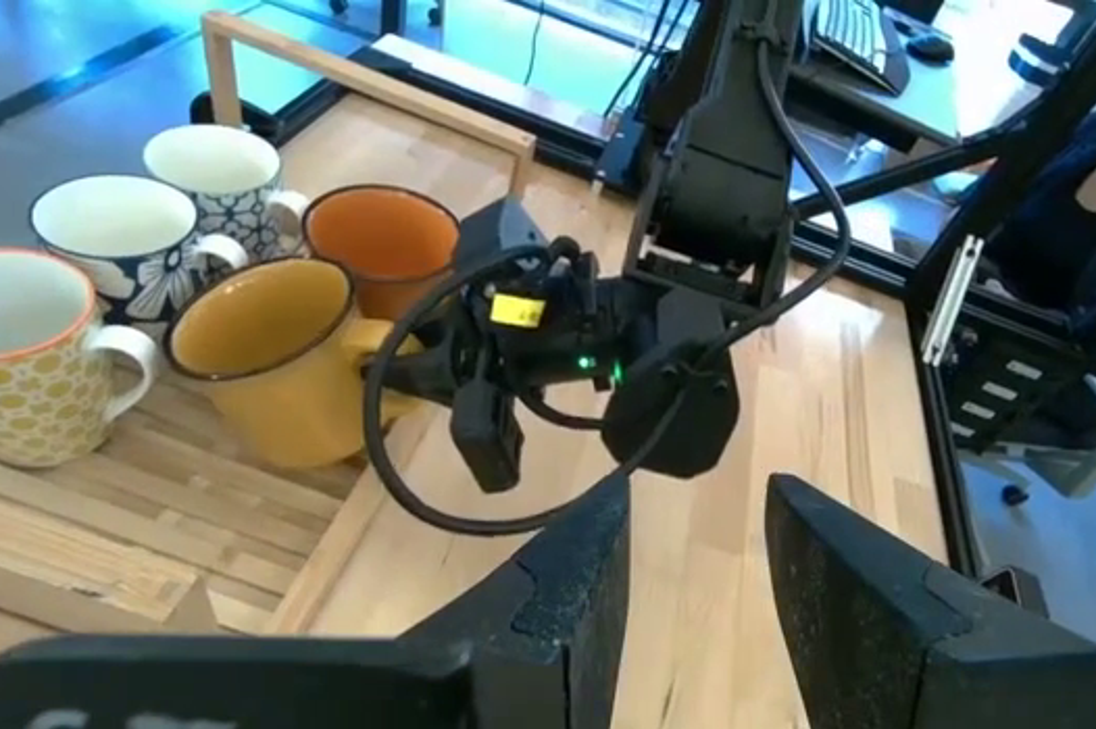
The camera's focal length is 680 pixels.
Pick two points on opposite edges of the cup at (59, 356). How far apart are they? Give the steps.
True size ≈ 12.1 cm
Edges: (59, 261), (59, 463)
Size in pixels = 463 - 261 = 202 px
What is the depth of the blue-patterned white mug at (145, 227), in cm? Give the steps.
True size ≈ 7.8 cm
Edges: (89, 275), (183, 196)
Size in pixels = sqrt((183 - 89)^2 + (275 - 196)^2) = 123 px
Depth = focal length * true size / size in pixels = 680 * 7.8 / 123 = 43.1 cm
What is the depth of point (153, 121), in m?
1.951
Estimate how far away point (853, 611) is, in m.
0.073
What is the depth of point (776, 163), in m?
0.357
